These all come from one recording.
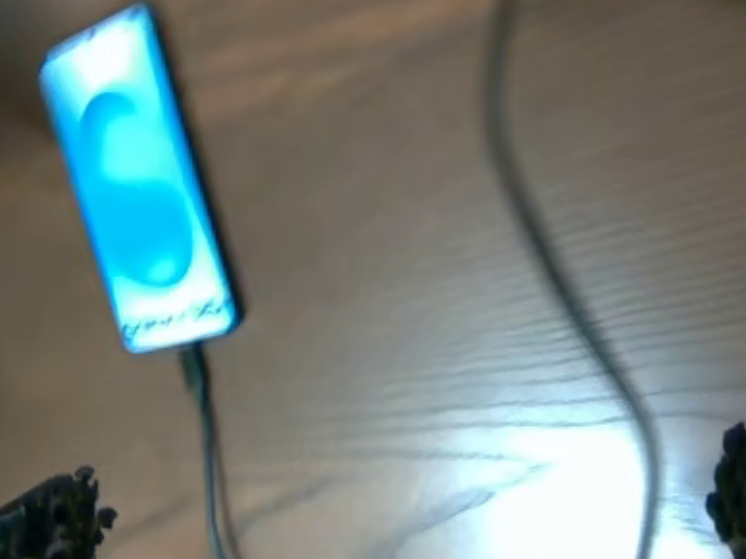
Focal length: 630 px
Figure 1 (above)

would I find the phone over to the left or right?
left
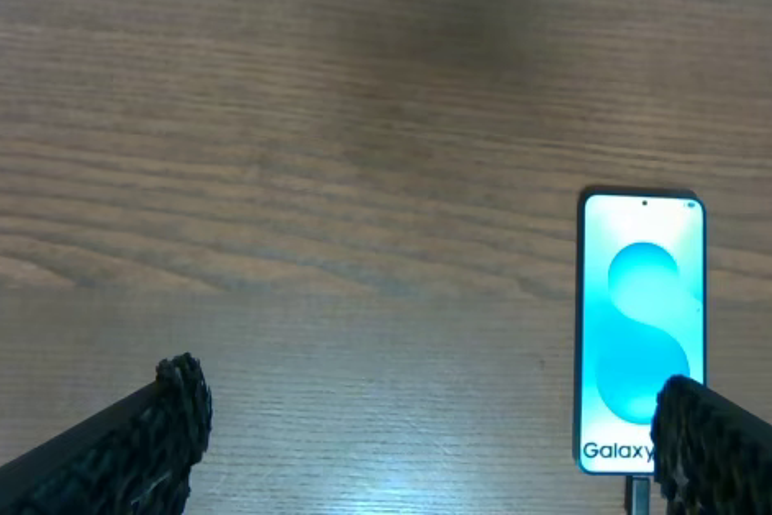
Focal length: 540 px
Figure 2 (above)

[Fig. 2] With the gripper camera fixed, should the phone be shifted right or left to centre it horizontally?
left
